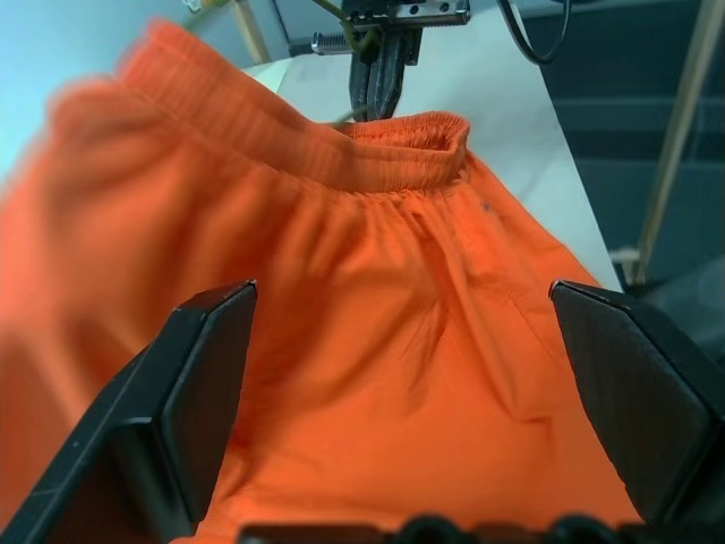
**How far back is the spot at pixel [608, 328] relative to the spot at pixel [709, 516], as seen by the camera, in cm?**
2.1 cm

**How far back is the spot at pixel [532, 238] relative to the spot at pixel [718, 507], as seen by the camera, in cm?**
26.0 cm

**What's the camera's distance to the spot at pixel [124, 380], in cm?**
6.5 cm

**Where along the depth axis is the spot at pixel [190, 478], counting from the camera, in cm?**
6.6 cm

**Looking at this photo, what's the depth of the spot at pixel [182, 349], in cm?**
6.9 cm

